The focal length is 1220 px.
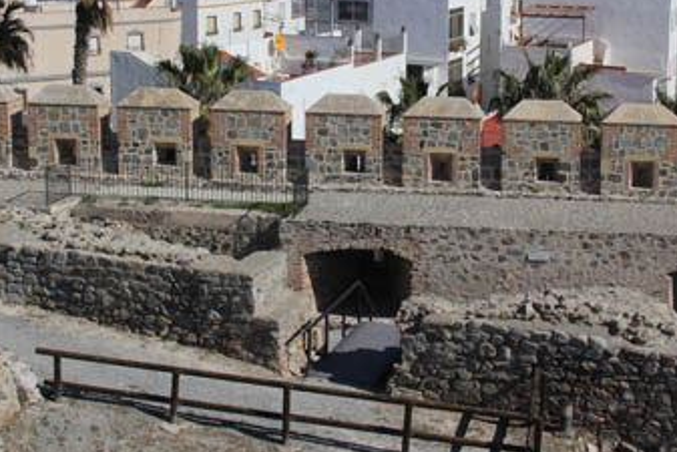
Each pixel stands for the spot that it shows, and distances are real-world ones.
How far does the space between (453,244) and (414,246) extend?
0.52 meters

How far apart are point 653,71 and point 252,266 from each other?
26.0 m

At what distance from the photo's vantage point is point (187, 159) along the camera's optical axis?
18533mm

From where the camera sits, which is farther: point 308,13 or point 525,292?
point 308,13

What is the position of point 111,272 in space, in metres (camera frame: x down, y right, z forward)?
(0.58, -2.85, 15.51)

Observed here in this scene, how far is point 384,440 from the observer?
11897mm

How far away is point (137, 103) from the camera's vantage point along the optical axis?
18.5 meters

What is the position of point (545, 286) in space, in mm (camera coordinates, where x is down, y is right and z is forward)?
(819, 2809, 16454)

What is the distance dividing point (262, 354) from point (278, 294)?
1186 mm

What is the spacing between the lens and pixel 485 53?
123 feet

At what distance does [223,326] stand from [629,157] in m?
6.52

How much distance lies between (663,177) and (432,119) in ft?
11.4

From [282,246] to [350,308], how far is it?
1934 millimetres

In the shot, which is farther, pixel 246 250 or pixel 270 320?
pixel 246 250

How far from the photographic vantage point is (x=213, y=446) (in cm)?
1144

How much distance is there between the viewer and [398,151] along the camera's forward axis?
59.4 feet

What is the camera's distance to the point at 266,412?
37.7 ft

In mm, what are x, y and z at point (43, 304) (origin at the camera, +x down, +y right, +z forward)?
(1002, -3797, 15919)

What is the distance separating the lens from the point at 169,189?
732 inches

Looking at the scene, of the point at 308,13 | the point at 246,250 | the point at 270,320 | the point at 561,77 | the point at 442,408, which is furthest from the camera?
the point at 308,13

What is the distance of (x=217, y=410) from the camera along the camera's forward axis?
39.1 feet

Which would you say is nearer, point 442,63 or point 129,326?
point 129,326

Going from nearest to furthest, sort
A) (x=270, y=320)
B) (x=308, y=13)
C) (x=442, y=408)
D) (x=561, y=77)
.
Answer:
(x=442, y=408), (x=270, y=320), (x=561, y=77), (x=308, y=13)
